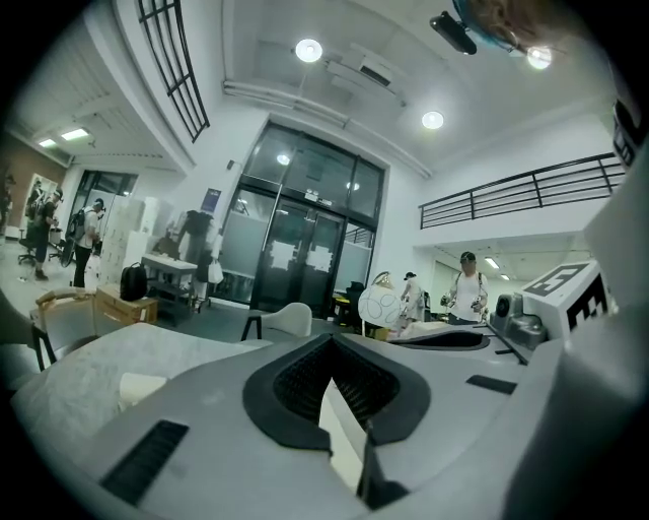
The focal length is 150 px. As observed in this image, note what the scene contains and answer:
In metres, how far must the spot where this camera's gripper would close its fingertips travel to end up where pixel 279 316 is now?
1.264

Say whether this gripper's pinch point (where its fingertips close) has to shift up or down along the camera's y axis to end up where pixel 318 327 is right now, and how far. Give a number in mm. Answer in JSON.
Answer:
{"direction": "down", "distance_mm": 1314}

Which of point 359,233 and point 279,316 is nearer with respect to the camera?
point 279,316

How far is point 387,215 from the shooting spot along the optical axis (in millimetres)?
3697

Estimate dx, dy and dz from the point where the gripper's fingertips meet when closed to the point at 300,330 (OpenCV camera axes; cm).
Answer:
(-22.5, 49.6, 101.1)

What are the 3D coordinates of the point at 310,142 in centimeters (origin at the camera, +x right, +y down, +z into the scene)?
(-46.0, -302.7, 339.2)

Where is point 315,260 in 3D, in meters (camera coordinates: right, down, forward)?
(-0.281, 0.014, 3.379)

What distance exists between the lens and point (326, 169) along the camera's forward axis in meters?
3.525

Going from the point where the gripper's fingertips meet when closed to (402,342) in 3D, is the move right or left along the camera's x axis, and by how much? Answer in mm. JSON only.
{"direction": "right", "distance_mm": 62}

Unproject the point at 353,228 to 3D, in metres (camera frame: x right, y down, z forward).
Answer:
(0.616, -0.794, 3.752)

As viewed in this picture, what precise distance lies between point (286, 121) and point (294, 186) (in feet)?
5.878

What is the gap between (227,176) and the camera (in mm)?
2448

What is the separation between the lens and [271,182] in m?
2.991

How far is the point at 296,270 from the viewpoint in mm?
3234

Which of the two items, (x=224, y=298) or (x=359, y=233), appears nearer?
(x=224, y=298)

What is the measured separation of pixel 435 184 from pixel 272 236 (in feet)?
15.503

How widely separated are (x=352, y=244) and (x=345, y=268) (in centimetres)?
62.4

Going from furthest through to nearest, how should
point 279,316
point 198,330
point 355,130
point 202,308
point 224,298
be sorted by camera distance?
point 355,130 → point 224,298 → point 202,308 → point 198,330 → point 279,316

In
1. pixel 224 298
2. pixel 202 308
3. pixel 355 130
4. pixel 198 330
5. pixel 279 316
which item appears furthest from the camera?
pixel 355 130

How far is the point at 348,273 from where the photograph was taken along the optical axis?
3663mm

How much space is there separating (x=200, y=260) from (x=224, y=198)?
1.227 m

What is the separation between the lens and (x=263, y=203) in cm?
301.2

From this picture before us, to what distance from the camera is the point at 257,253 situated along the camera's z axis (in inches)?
116.93

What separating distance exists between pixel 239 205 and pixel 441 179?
531.5 cm

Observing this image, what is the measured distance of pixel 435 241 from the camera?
3.479 meters

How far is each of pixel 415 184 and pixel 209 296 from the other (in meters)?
6.132
